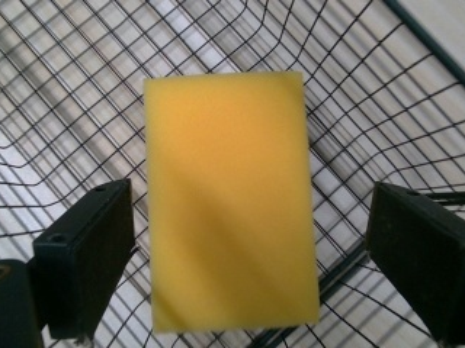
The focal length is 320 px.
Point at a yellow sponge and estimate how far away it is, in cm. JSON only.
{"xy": [231, 226], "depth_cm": 13.0}
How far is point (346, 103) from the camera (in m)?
0.172
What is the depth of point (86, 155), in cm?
16.6
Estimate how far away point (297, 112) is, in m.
0.136
